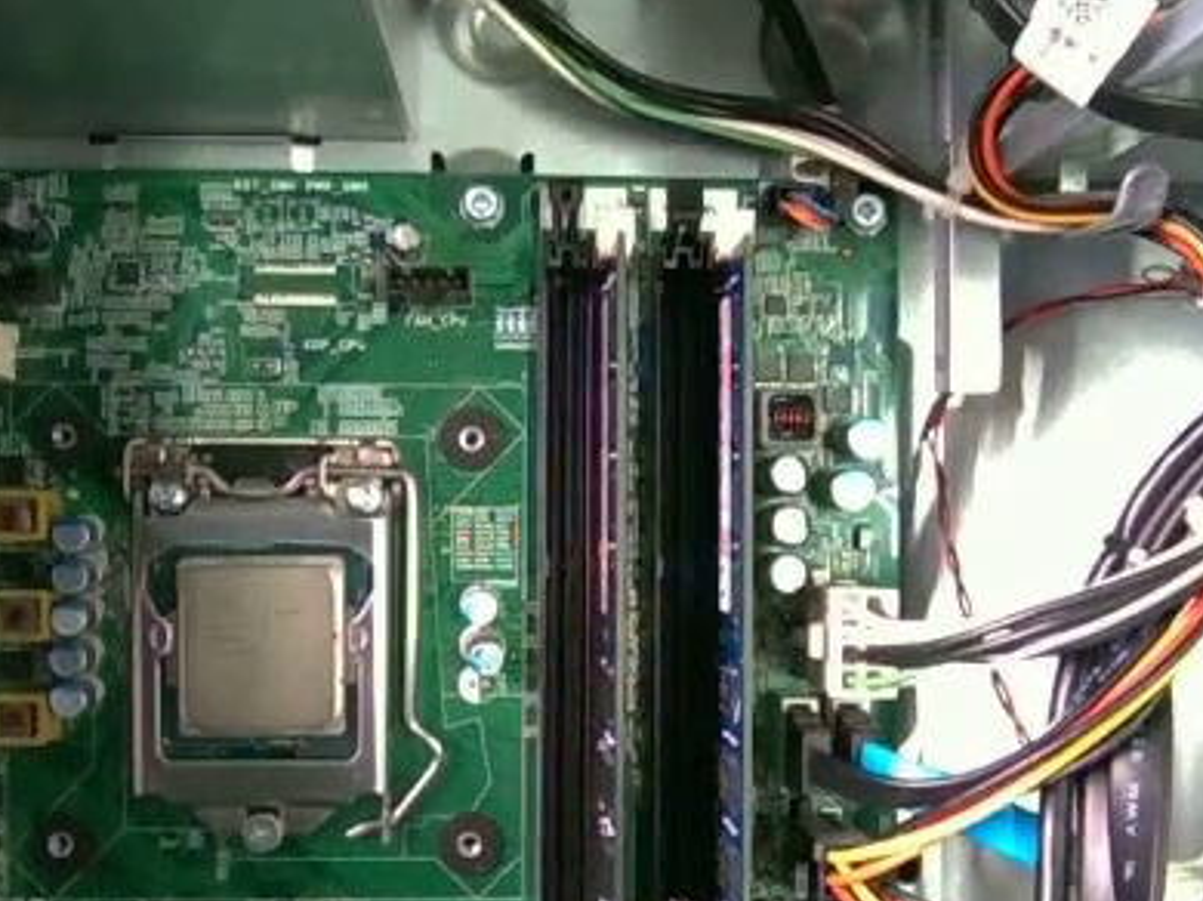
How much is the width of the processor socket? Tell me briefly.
The processor socket: about 3.0cm.
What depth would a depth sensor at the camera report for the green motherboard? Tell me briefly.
Depth: 22.5cm.
